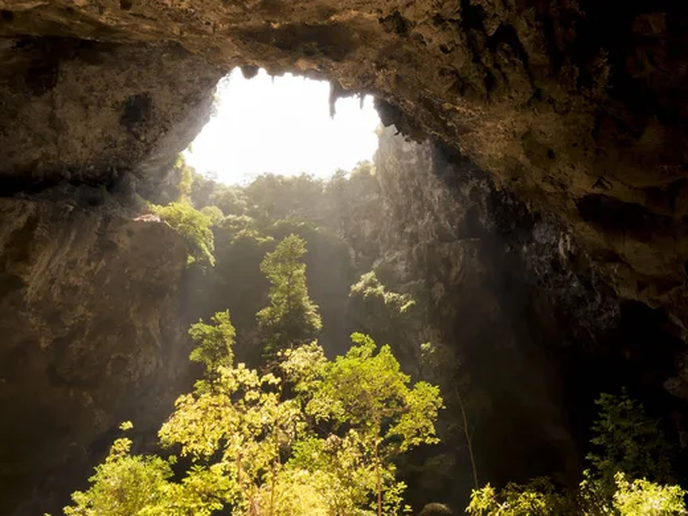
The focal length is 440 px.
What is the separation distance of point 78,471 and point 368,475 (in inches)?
699

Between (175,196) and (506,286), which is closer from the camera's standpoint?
(506,286)

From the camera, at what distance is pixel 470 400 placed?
22.3 metres

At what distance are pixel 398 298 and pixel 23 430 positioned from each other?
69.1ft

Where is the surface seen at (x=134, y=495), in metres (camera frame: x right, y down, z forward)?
(-5.80, 6.56, 12.16)

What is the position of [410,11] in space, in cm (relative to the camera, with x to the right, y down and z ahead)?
(154, -570, 1025)

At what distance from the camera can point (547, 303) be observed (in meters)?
20.4

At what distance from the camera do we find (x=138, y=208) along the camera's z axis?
84.7 ft

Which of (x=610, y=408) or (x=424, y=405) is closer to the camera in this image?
(x=424, y=405)

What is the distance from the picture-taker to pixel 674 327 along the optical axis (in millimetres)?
14539

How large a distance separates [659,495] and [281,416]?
7.81 meters

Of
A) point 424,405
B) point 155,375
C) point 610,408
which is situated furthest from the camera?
point 155,375

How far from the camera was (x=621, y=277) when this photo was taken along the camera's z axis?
13565 millimetres

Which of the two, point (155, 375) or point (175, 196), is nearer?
point (155, 375)

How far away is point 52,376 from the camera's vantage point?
69.3ft

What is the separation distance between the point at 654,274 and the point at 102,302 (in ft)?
77.4

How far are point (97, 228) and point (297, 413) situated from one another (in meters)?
16.4

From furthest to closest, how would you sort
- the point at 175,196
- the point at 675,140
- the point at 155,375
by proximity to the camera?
the point at 175,196
the point at 155,375
the point at 675,140

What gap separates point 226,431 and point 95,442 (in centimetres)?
1769

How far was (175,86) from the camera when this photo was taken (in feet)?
68.4

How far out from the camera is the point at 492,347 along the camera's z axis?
23441mm

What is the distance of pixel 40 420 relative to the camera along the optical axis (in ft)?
68.6

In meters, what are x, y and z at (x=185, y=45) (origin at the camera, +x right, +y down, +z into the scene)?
(-4.58, -6.15, 12.77)
